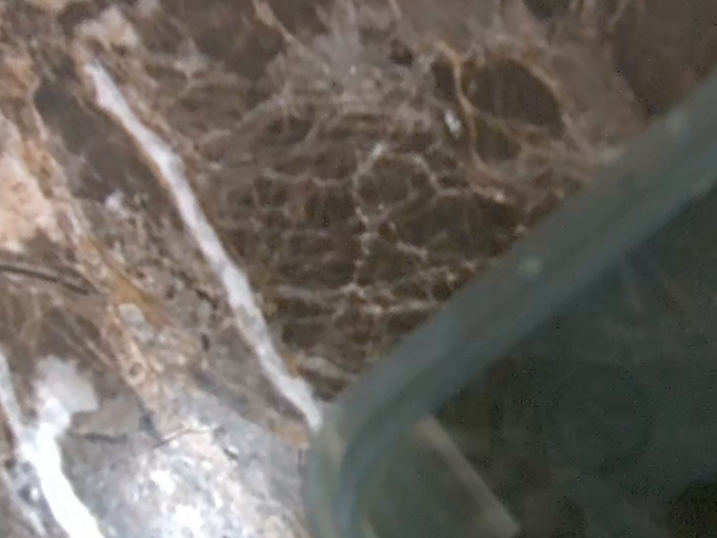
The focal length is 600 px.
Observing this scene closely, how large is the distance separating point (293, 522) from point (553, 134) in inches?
2.71

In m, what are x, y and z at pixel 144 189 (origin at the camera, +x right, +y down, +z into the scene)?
(-0.033, -0.011, 0.097)

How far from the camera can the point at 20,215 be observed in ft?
0.326

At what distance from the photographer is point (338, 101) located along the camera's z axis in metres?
0.095

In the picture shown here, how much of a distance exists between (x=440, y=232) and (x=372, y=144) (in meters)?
0.016

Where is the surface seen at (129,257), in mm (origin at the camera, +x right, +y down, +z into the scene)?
(-36, -1, 97)

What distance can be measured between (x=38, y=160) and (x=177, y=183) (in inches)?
0.89

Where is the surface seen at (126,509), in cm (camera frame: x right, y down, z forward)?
(-3.8, 3.7, 9.6)

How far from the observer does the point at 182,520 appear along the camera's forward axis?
0.312 ft

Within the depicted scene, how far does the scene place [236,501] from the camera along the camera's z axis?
9.4 cm

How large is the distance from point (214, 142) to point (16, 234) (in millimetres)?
35

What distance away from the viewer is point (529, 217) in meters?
0.091

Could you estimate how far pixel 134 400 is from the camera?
0.317ft

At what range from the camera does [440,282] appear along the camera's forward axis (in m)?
0.092

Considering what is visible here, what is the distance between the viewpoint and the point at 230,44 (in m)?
0.097

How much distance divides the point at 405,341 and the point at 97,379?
5.0 cm

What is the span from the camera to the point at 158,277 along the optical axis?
0.317ft
